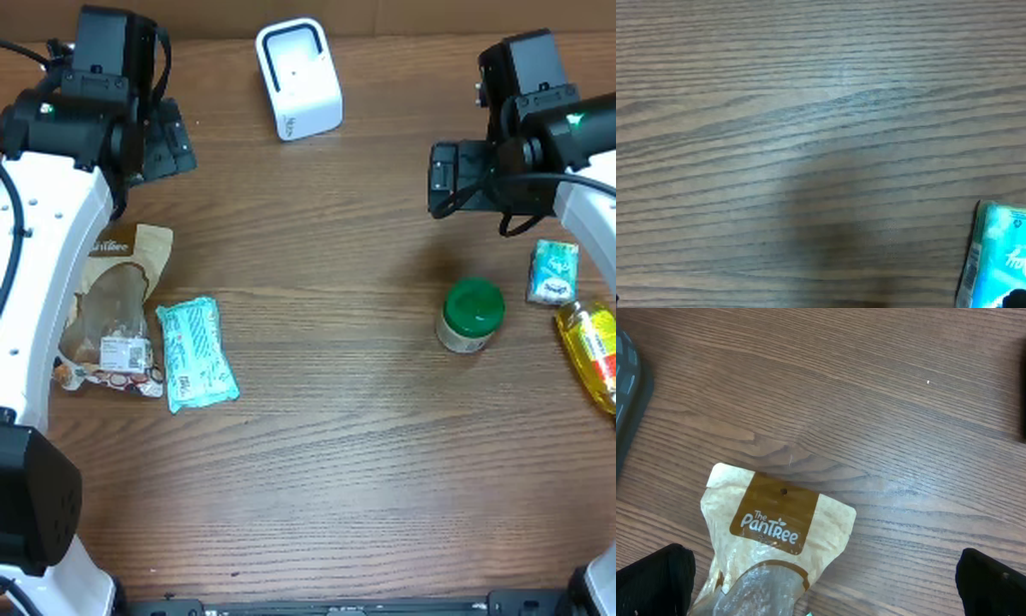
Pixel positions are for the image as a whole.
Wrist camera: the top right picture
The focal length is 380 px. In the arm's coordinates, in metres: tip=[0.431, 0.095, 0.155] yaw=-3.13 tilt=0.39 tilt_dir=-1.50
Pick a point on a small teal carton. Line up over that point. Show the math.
Small teal carton: at (1017, 262)
Where the gripper would land: (826, 210)
Gap right in the image ≈ 0.112 m
Gap up in the image ≈ -0.025 m
Image right, in the arm's axes = (cos(yaw), sin(yaw)) = (cos(-3.13), sin(-3.13)) = (-1.000, -0.012)
Image up, in the arm's axes = (-sin(yaw), cos(yaw)) = (0.012, -1.000)
Move = gap right × image right + gap up × image up = 0.112 × (-1.000, -0.012) + (-0.025) × (0.012, -1.000) = (-0.112, 0.024) m
New position = tip + move = (0.431, 0.095) + (-0.112, 0.024) = (0.319, 0.119) m
Length of the move = √((-0.112)² + 0.024²) = 0.115 m
Already lined up (within 0.02 m)? 0.115 ≥ 0.02, so no
